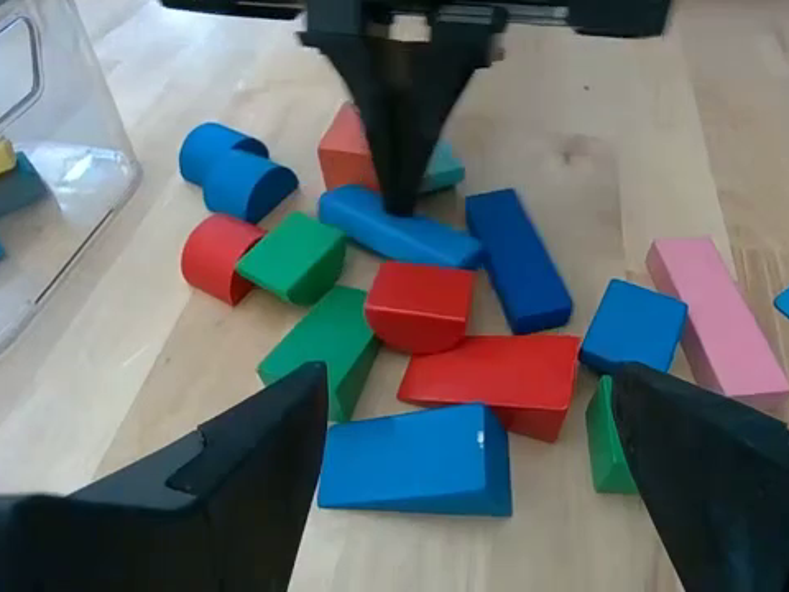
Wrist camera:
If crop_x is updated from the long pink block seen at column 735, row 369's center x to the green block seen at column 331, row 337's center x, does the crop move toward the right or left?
left
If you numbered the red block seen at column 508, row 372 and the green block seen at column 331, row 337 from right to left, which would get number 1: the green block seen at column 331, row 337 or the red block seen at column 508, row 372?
the red block
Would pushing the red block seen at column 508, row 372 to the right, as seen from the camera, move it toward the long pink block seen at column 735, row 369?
yes
